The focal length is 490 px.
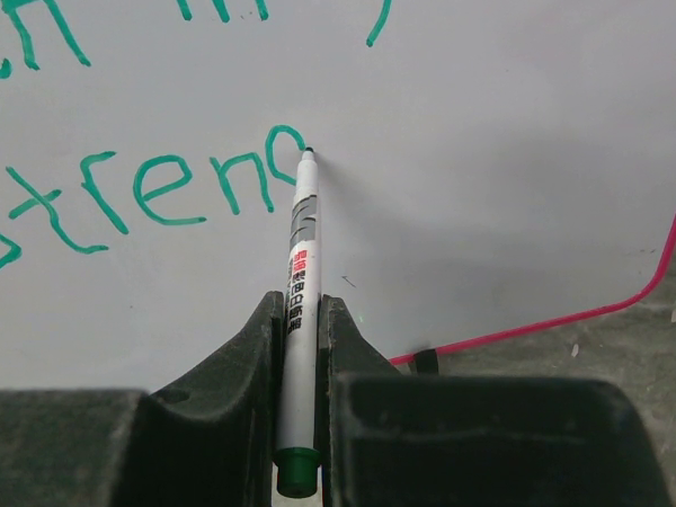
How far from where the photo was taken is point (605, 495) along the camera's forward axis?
30mm

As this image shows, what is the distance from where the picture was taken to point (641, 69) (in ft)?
0.665

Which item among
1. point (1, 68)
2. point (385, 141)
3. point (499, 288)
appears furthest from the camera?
point (499, 288)

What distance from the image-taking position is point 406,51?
0.181 m

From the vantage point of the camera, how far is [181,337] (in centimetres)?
24.4

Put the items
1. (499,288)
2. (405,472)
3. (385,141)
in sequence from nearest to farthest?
1. (405,472)
2. (385,141)
3. (499,288)

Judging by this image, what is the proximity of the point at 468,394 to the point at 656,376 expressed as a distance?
1.144 feet

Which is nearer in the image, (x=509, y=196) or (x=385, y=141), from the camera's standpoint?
(x=385, y=141)

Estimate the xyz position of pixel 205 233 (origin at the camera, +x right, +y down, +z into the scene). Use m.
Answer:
(-0.058, -0.009, 0.212)

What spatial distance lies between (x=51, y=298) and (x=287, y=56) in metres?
0.149

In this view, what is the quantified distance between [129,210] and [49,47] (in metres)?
0.065

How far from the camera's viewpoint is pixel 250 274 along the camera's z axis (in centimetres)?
23.0

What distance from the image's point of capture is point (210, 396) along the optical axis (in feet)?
0.256

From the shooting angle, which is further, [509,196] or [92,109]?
[509,196]

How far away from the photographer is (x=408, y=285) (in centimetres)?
25.3

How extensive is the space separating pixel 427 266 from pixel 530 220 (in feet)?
0.180

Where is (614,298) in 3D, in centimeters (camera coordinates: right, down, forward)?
(16.2, 2.6, 28.8)

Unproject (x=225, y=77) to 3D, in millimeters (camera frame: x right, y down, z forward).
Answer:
(-41, -64, 174)

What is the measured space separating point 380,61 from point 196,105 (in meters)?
0.070

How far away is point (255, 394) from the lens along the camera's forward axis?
81mm

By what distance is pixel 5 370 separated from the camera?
0.769 feet
